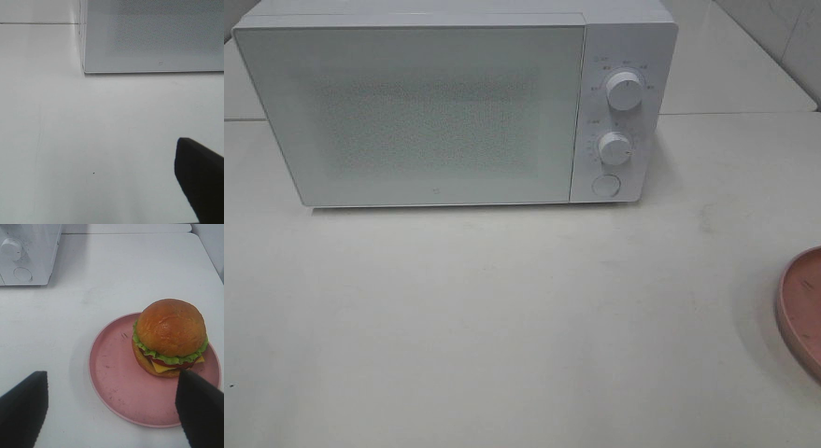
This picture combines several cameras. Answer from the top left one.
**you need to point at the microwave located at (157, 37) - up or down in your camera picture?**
up

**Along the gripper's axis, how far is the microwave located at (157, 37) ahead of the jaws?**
38.3 cm

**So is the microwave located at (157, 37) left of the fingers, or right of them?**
right

